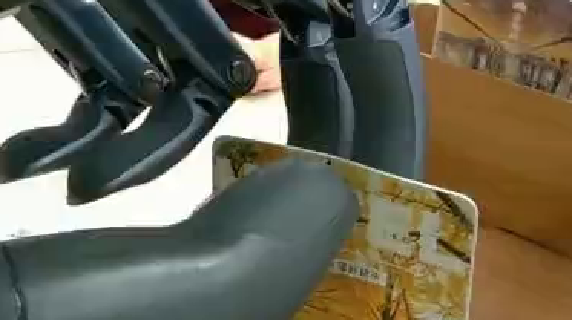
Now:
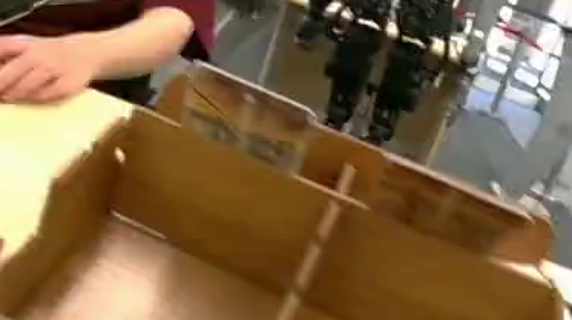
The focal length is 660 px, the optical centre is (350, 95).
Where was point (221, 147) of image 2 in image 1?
[484, 76]
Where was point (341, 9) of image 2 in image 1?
hidden
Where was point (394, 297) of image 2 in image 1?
out of view
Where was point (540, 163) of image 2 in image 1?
out of view
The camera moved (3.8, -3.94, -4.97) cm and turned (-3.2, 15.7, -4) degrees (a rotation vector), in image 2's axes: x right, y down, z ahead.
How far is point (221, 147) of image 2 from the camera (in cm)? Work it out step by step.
In image 1: (484, 76)
Lens distortion: small
With the camera's turn undone = (484, 76) rotated by (3.2, -15.7, 4) degrees = (304, 42)
Shift in y = 42 - 147 = -105 px
Pixels from centre = 42 - 95 = -53 px
Depth = (focal length * move down - pixels from centre * move ahead) / shift = (660 * (-3.94) - (-53) * (-4.97)) / (-105) = (-2600.4 - 263.41) / (-105) = -2863.81 / (-105) = 27.3 cm
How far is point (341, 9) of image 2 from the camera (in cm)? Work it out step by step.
In image 1: hidden, so can't triangulate
Estimated depth ~ 214.3 cm
